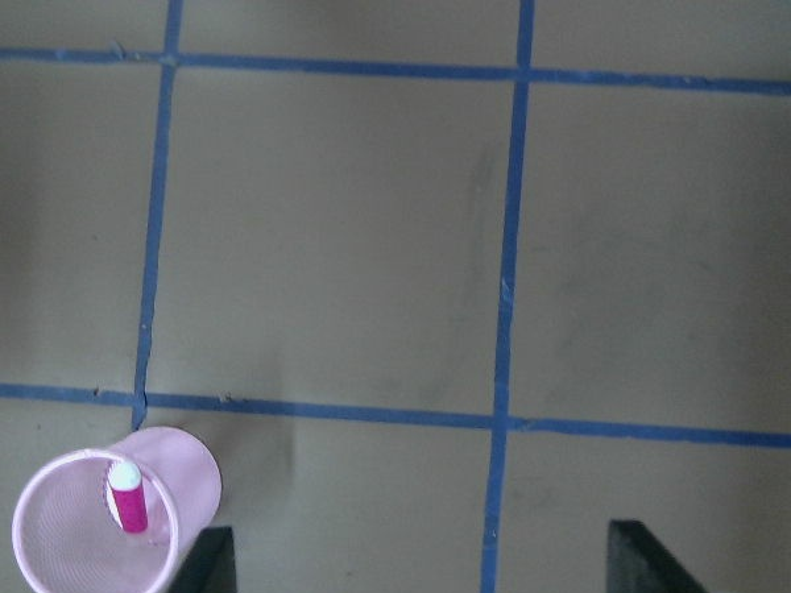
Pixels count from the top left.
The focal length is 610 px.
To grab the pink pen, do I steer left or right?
left

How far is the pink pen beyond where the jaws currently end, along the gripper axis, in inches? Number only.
5.6

